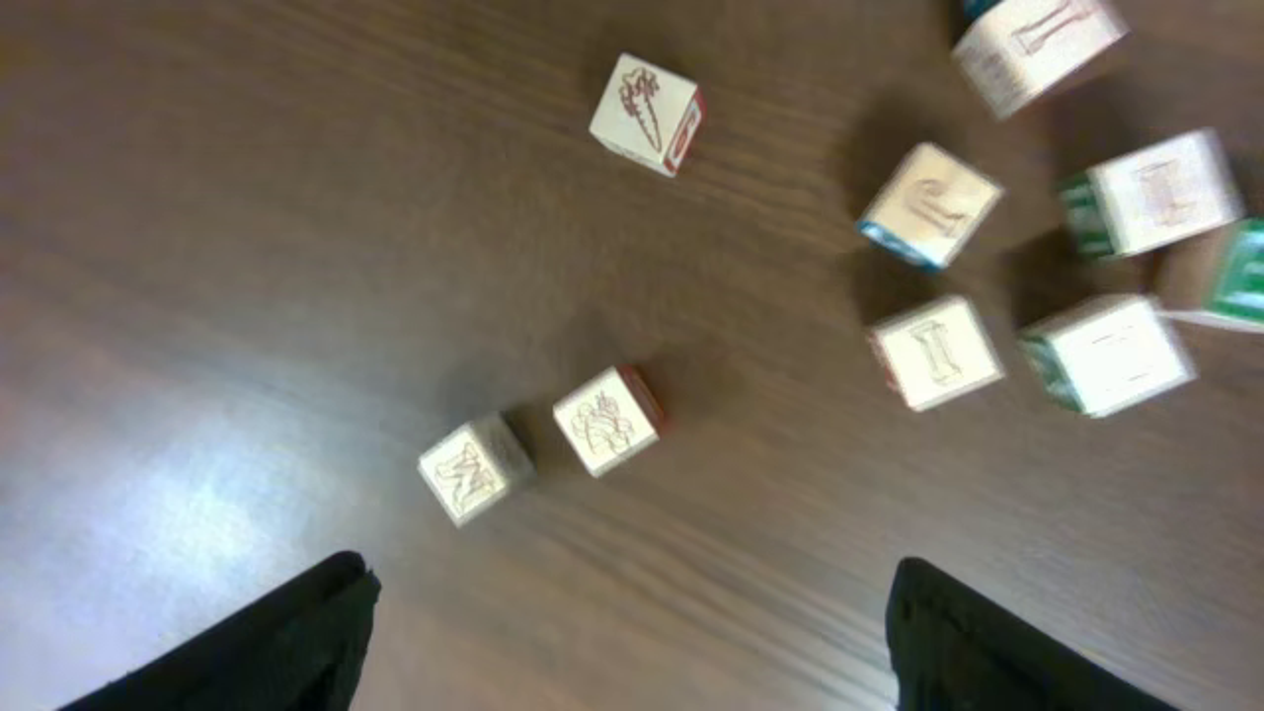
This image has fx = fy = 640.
the cube at (652, 109) width: 37 millimeters
estimated depth of the cube at (652, 109): 232 millimeters
